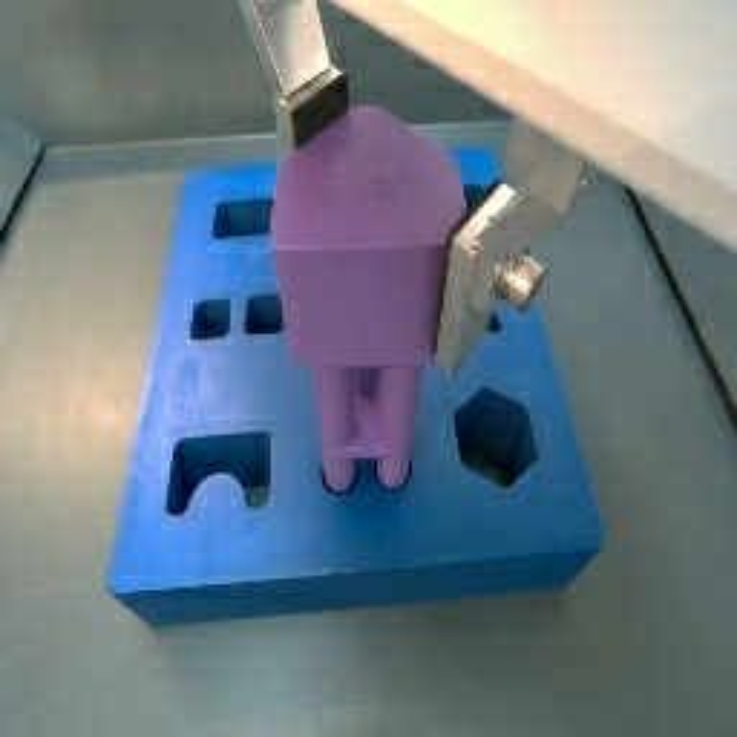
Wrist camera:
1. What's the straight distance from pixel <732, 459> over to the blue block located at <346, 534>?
0.249 m
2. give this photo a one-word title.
insertion
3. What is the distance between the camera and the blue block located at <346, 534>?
0.208 m
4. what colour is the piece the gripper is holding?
the piece in the gripper is purple.
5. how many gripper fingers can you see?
two fingers
